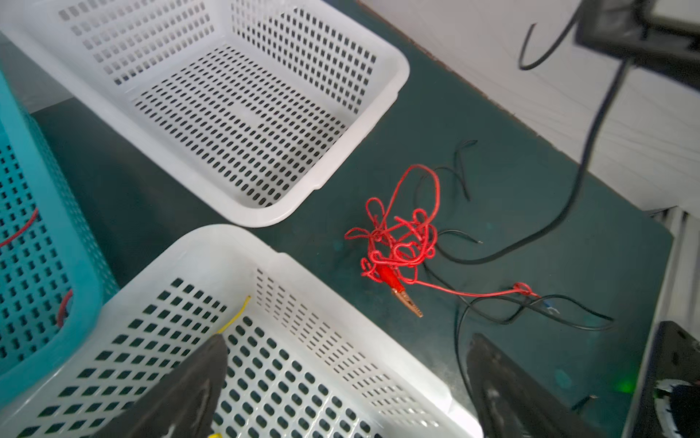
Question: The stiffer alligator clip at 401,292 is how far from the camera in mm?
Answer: 252mm

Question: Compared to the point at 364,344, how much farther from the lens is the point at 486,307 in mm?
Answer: 128mm

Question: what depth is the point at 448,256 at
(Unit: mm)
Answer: 306mm

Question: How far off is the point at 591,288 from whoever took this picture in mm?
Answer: 315mm

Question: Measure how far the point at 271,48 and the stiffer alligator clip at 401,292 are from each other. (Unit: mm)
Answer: 376mm

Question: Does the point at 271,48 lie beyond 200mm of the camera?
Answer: yes

